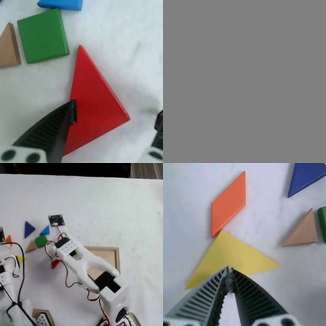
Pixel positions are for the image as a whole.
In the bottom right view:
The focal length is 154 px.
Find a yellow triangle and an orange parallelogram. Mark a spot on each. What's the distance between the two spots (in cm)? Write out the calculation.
Yellow triangle: pixel (232, 257), depth: about 14.6 cm
Orange parallelogram: pixel (229, 204), depth: about 15.1 cm
Offset in the image plane: about 5.2 cm
Depth offset = 15.1 - 14.6 = 0.5 cm
Total distance = sqrt(offset in the image plane^2 + depth offset^2) = sqrt(5.2^2 + 0.5^2) = 5.2 cm
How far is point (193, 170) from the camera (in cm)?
16.5
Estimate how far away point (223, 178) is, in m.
0.163
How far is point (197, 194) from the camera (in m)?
0.163
